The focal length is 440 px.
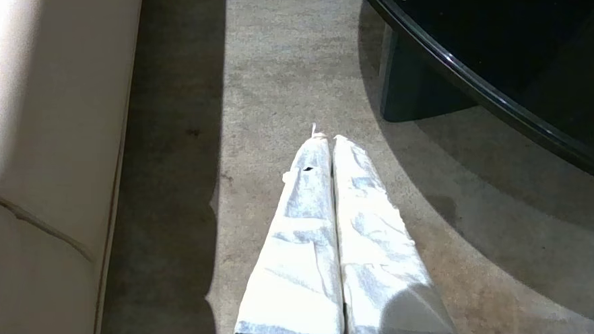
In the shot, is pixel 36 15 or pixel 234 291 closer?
pixel 36 15

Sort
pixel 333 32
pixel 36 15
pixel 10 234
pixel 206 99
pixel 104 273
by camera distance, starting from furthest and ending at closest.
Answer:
pixel 333 32, pixel 206 99, pixel 104 273, pixel 36 15, pixel 10 234

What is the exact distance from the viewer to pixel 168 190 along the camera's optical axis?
735 millimetres

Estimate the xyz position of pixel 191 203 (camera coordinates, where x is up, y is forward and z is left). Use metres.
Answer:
(-0.062, 0.726, 0.178)

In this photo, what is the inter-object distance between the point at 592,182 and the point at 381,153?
0.376 meters

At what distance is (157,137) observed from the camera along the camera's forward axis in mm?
777

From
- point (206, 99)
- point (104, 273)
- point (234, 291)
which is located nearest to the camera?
point (104, 273)

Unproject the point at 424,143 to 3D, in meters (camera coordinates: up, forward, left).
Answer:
(0.042, 0.797, -0.230)

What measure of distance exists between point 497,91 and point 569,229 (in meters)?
0.544

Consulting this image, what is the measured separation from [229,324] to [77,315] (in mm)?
250

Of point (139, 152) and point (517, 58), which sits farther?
point (139, 152)

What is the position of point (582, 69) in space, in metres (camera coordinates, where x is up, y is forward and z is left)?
(0.077, 0.346, -0.223)

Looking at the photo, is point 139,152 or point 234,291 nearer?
point 234,291

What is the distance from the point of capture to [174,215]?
0.716 metres

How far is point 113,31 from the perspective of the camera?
21.85 inches

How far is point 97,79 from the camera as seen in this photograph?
496mm

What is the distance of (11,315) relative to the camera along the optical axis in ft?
1.034

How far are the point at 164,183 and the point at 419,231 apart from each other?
0.436 meters

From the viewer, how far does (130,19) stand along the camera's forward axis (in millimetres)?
632

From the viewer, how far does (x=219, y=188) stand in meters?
0.741

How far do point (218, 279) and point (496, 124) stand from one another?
573mm

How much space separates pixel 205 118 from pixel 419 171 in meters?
0.396

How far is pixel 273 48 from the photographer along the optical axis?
2.885 ft
